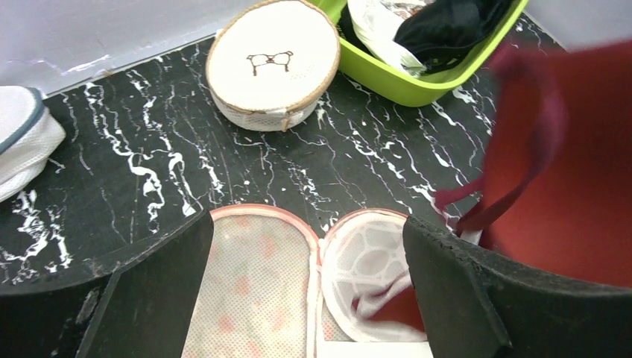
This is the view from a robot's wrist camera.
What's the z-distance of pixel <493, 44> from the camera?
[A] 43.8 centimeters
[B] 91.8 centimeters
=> [A]
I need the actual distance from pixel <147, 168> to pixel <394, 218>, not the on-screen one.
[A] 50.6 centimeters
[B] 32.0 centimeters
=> [B]
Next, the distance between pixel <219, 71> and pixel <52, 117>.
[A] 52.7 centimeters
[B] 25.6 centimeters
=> [B]
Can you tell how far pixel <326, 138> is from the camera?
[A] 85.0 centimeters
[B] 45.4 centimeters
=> [B]
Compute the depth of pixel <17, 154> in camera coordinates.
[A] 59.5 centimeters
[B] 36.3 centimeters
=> [B]
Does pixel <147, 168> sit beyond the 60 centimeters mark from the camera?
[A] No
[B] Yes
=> [A]
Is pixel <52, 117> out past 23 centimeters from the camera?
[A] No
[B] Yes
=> [B]
